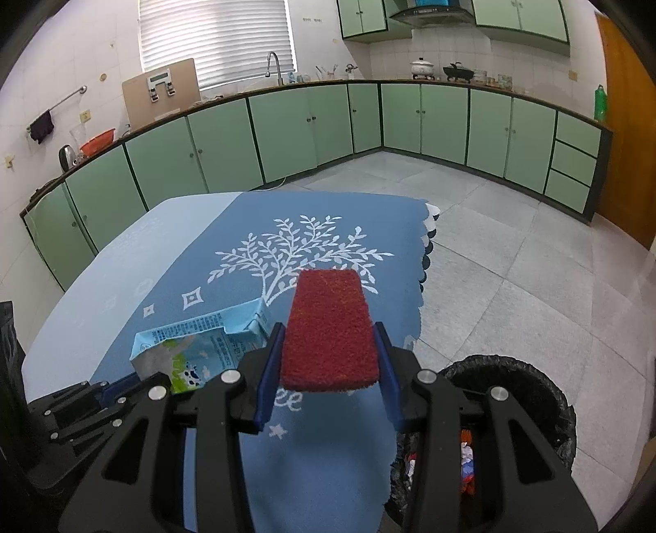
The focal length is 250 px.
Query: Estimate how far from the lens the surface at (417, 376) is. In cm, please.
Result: About 7.3 cm.
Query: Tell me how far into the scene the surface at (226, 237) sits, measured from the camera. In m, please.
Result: About 0.326 m.
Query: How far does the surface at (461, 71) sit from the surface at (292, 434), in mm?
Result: About 2383 mm.
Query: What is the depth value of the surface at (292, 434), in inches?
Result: About 5.3 in.
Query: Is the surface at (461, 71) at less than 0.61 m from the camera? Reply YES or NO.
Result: NO.
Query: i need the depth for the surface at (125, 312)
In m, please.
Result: About 0.233 m.
